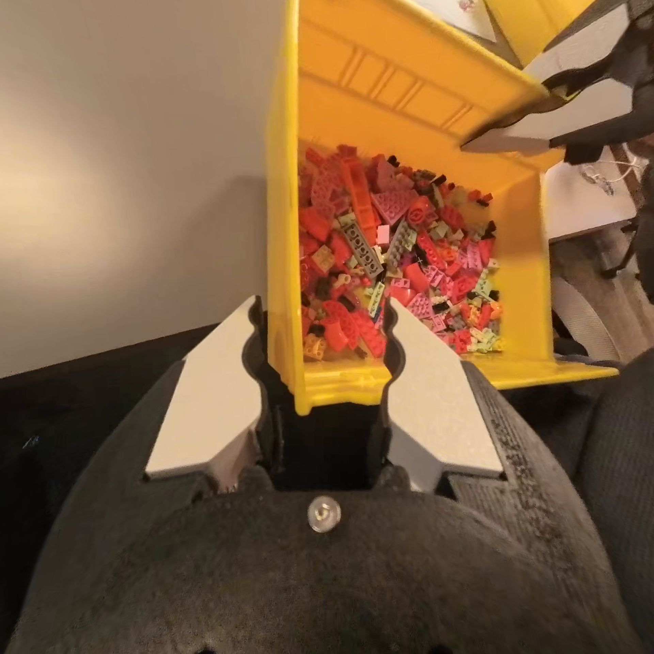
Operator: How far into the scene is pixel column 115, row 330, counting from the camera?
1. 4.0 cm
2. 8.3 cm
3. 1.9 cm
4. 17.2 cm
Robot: 4.
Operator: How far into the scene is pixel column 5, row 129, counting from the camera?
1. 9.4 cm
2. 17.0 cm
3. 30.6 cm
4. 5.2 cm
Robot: 2.
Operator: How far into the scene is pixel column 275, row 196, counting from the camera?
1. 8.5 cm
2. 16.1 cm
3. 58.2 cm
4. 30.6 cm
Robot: 2.
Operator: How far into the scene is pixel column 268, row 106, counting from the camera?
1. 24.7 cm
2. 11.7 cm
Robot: 1.
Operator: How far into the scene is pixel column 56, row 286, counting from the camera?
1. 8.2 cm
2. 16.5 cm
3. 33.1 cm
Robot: 2.
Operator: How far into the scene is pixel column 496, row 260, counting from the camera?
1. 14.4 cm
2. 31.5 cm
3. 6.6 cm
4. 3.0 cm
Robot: 2.
